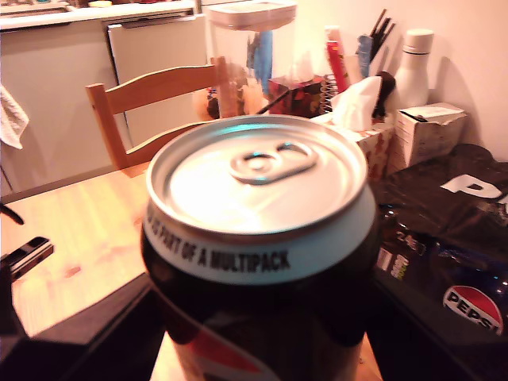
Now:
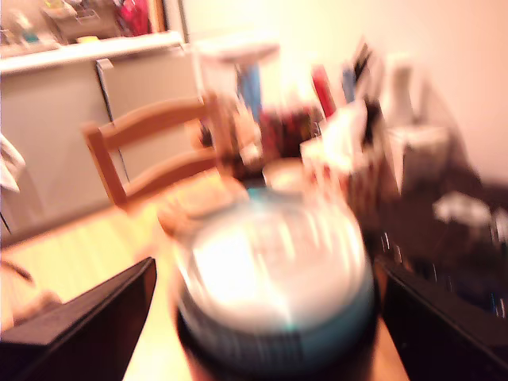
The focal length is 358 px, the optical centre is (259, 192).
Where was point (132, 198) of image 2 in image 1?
[133, 160]
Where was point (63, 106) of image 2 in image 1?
[70, 67]
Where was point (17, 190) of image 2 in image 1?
[19, 147]
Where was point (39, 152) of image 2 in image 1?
[43, 112]
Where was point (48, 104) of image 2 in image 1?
[55, 63]
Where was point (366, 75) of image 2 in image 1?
[383, 51]
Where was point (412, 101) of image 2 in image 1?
[429, 80]
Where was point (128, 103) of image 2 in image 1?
[136, 69]
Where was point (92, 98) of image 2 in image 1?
[100, 60]
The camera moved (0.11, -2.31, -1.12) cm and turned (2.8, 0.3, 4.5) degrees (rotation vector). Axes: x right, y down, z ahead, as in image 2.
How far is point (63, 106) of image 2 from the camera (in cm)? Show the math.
In image 1: (70, 67)
Lens distortion: small
Without the rotation = (70, 67) rotated by (-2.8, -0.3, -4.5) degrees = (62, 101)
Parallax in y = 101 − 106 = -5 px, too small to triangulate
Estimated depth ≈ 172.8 cm
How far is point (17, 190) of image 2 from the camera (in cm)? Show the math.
In image 1: (19, 147)
Lens distortion: small
Without the rotation = (19, 147) rotated by (-2.8, -0.3, -4.5) degrees = (15, 184)
Parallax in y = 184 − 190 = -6 px, too small to triangulate
Estimated depth ≈ 172.7 cm
